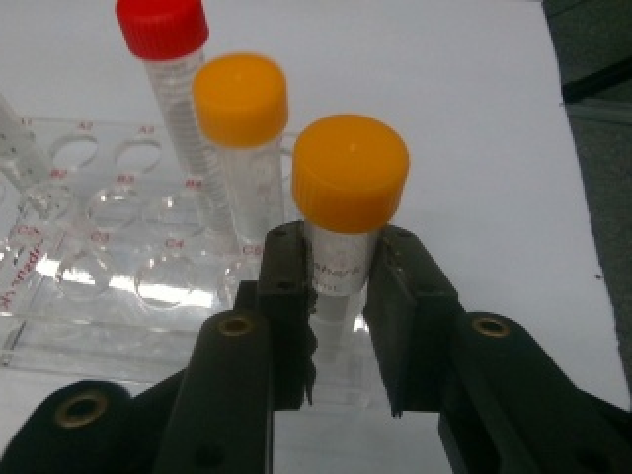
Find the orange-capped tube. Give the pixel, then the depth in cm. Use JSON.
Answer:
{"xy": [348, 198], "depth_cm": 5.9}

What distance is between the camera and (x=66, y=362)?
0.556 ft

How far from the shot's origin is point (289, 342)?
7.6 centimetres

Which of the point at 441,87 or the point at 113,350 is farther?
the point at 441,87

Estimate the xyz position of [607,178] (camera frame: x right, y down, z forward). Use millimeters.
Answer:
(723, -145, 1096)

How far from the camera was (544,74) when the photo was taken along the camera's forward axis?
291 millimetres

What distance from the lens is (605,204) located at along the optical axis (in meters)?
1.05

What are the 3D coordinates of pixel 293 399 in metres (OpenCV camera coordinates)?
(-0.004, 0.031, 0.081)

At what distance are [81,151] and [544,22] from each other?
1.095 ft

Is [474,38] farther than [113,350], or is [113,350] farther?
[474,38]

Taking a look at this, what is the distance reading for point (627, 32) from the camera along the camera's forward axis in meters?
1.43

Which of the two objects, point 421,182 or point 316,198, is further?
point 421,182

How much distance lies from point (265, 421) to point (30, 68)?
0.33 meters

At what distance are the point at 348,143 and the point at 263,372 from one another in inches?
1.36

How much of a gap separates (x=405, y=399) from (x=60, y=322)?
100 mm

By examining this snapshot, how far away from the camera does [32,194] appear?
139mm

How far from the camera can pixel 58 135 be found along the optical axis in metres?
0.15

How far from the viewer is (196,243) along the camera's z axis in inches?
5.21
